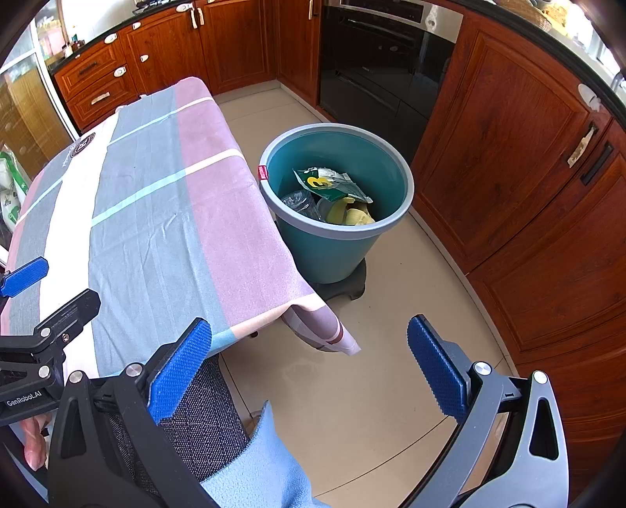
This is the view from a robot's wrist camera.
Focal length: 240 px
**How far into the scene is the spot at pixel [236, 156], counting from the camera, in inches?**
10.7

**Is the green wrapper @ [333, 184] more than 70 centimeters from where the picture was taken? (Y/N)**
N

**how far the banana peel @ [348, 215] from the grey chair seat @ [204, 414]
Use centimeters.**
34.5

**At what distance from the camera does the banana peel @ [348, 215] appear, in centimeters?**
38.3

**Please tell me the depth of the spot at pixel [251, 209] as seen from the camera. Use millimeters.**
232

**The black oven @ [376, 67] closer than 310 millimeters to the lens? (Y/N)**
N

